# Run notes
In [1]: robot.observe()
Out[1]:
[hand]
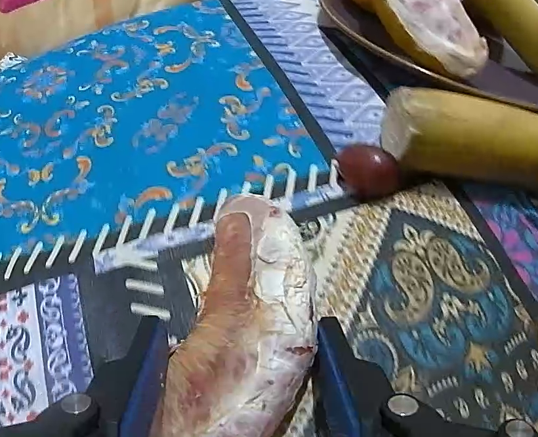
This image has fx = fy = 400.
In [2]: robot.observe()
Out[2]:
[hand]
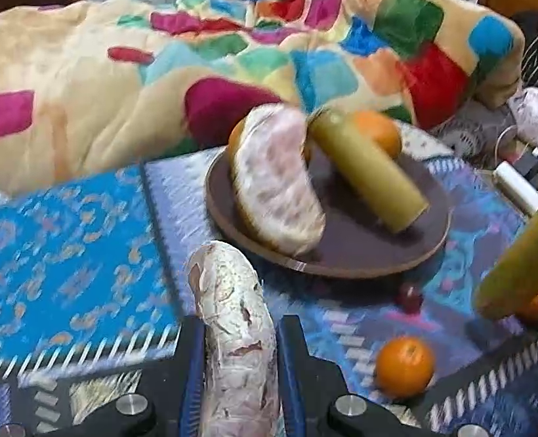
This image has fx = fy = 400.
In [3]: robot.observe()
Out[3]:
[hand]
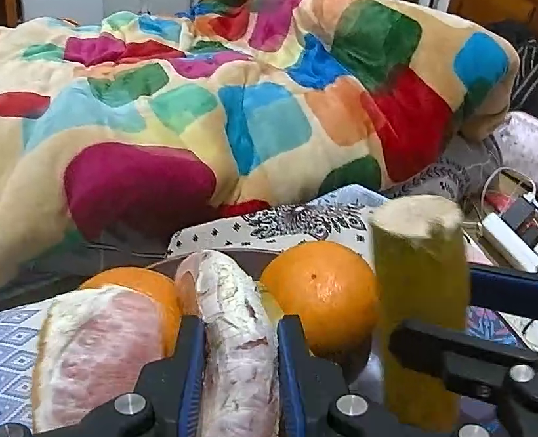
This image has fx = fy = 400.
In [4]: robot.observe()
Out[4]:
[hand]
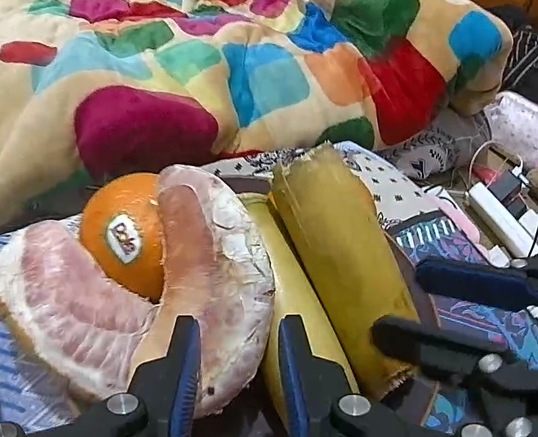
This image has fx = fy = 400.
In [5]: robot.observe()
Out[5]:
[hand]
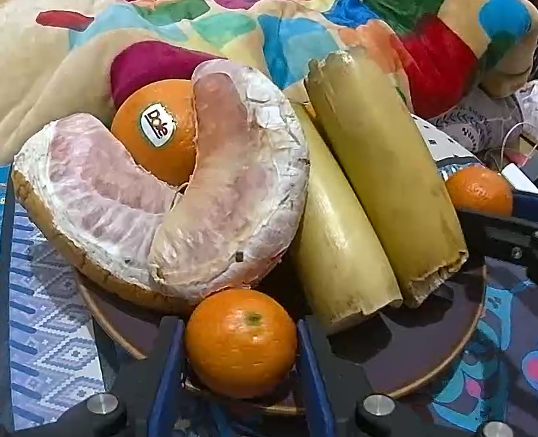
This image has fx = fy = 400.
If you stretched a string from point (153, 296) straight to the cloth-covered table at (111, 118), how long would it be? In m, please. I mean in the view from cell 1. 0.103
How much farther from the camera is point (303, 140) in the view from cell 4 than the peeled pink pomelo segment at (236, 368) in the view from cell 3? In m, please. 0.400
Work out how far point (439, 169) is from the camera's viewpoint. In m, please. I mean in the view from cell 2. 0.384
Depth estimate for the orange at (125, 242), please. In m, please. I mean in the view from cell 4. 0.160
